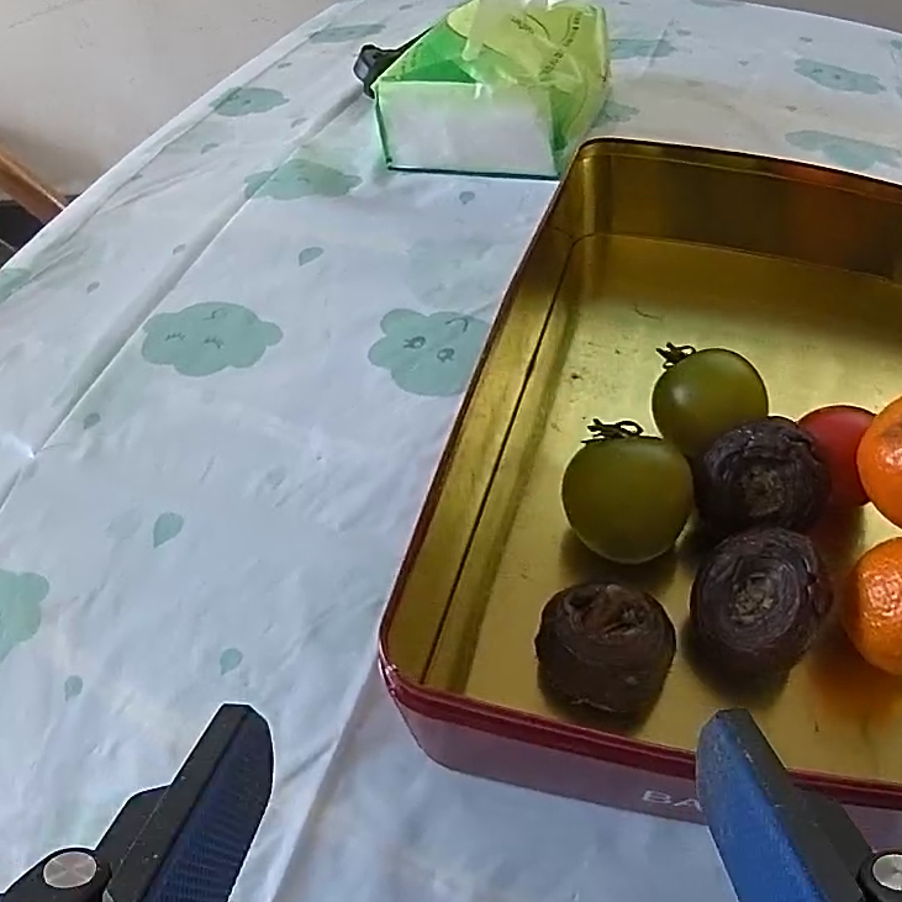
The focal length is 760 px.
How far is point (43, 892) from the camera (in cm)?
6.6
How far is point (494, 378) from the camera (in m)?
0.22
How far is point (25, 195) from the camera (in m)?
0.67
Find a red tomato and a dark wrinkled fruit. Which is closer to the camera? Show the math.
Red tomato: at (837, 431), depth ≈ 20.9 cm
Dark wrinkled fruit: at (604, 642), depth ≈ 18.5 cm
Depths: 18.5 < 20.9
Closer: dark wrinkled fruit
